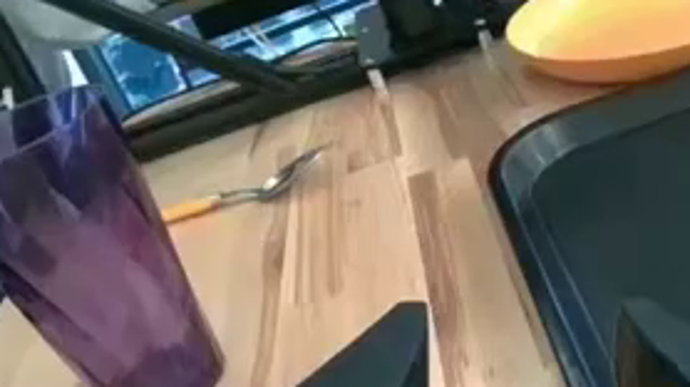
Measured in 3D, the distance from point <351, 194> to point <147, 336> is 209 mm.
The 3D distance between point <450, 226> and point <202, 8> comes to 729 mm.
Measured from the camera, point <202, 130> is 791 mm away.
